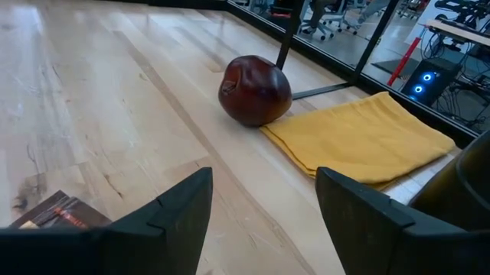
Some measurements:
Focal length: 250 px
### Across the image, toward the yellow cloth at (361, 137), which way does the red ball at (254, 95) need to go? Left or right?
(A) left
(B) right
(B)

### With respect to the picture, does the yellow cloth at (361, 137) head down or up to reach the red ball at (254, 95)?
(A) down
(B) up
(B)

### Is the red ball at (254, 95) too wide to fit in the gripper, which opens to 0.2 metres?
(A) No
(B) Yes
(A)

